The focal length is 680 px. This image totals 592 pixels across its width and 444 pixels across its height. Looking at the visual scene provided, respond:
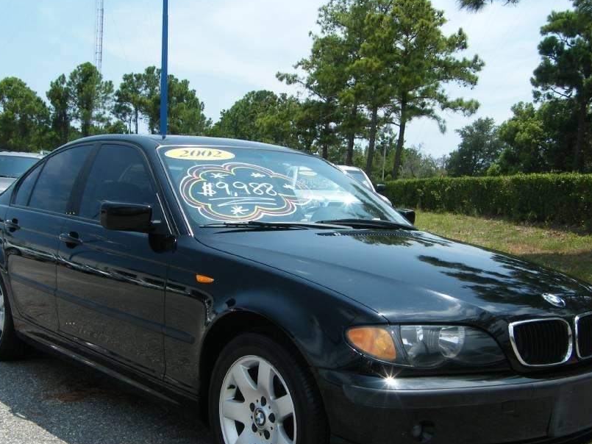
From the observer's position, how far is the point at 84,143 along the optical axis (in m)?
4.47

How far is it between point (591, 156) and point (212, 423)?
53.9 metres

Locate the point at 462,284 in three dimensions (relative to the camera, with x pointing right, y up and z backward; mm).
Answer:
(687, -256, -2812)

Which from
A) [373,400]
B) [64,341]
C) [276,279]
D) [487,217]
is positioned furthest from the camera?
[487,217]

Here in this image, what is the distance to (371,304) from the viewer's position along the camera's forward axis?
2.51 m

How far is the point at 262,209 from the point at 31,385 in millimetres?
1992

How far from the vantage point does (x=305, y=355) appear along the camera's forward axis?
2.51 m

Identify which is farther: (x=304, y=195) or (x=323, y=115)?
(x=323, y=115)

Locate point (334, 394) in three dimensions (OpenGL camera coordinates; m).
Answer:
(0.14, -0.61, -2.42)

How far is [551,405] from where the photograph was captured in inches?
98.6

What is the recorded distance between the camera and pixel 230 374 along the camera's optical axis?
2851 mm

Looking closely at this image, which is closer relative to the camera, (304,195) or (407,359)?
(407,359)

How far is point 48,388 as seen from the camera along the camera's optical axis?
14.0ft

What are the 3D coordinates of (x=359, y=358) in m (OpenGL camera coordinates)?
(0.23, -0.48, -2.41)

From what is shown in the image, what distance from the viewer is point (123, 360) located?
3.53 meters

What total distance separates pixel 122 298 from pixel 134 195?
23.4 inches

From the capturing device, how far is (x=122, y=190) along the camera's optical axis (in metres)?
3.87

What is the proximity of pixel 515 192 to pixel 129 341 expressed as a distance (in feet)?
51.5

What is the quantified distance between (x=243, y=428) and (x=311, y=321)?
0.64 m

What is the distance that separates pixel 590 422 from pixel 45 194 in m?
3.59

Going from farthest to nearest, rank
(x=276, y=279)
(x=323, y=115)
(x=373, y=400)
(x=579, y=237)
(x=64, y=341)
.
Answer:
1. (x=323, y=115)
2. (x=579, y=237)
3. (x=64, y=341)
4. (x=276, y=279)
5. (x=373, y=400)

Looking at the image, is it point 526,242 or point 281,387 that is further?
point 526,242

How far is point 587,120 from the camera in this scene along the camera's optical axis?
50852mm
